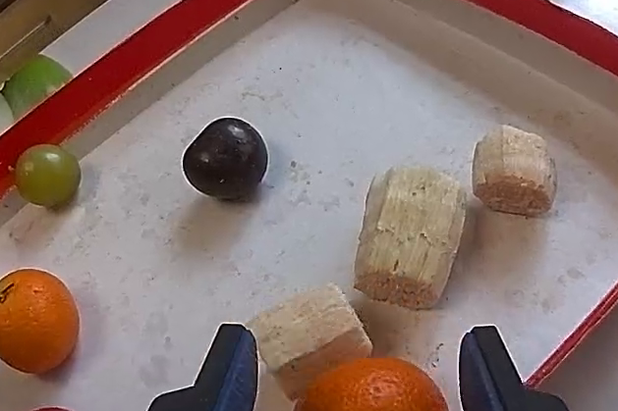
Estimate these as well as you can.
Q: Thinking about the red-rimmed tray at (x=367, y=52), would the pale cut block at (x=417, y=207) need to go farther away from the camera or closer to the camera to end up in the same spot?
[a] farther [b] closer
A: [a] farther
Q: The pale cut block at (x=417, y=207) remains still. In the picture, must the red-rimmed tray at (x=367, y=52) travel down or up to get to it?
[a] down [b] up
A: [a] down
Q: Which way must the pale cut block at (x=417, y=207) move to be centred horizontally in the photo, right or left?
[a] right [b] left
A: [b] left
